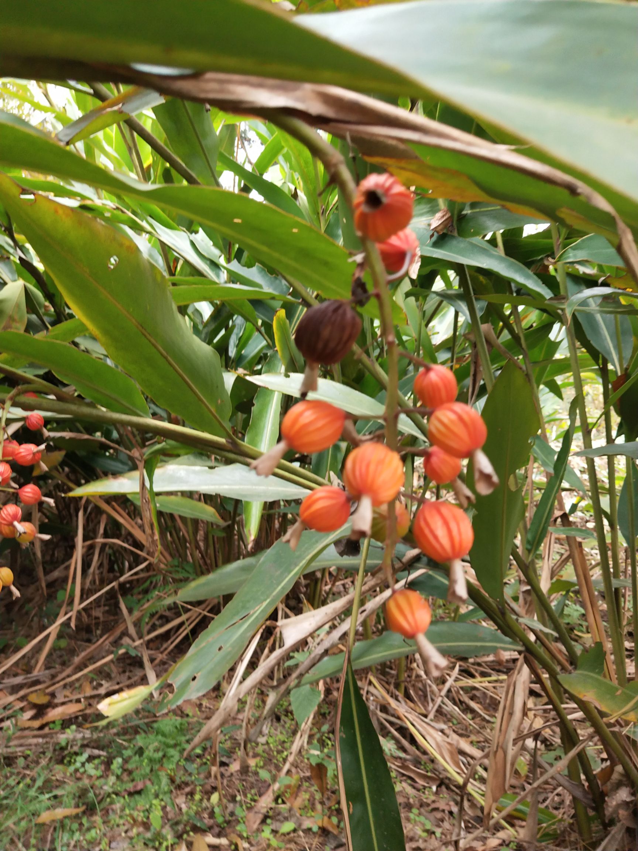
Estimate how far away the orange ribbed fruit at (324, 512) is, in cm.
20.2
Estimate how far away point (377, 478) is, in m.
0.183
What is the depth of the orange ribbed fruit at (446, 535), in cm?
20.0
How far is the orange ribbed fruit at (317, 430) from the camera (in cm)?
19.7
